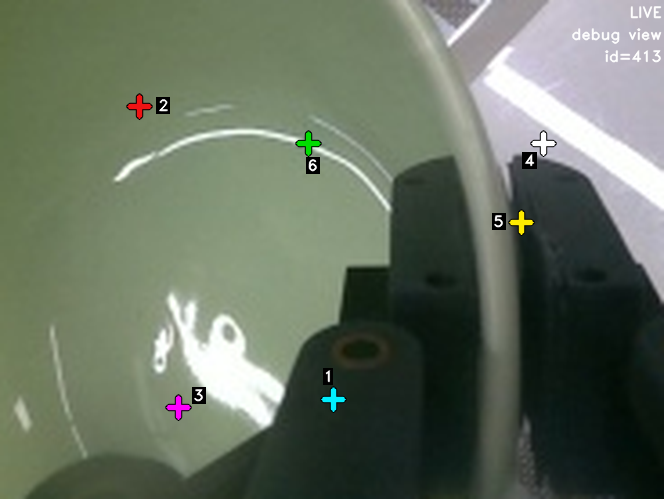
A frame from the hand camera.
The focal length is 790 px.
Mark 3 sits 18.4 cm from the camera.
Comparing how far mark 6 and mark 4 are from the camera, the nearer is mark 6.
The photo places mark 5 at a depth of 9.3 cm.
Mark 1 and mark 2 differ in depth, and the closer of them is mark 1.
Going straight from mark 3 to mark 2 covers 6.9 cm.
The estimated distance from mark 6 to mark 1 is 11.8 cm.
